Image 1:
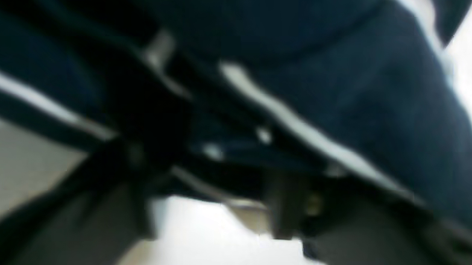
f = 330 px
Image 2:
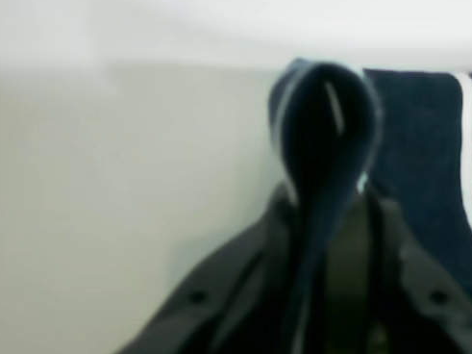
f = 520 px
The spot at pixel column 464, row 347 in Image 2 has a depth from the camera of 7 centimeters.
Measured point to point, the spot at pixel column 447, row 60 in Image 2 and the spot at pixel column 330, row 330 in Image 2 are 9 centimeters apart.
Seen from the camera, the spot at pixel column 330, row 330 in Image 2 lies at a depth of 9 centimeters.
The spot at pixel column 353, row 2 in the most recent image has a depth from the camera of 14 centimeters.
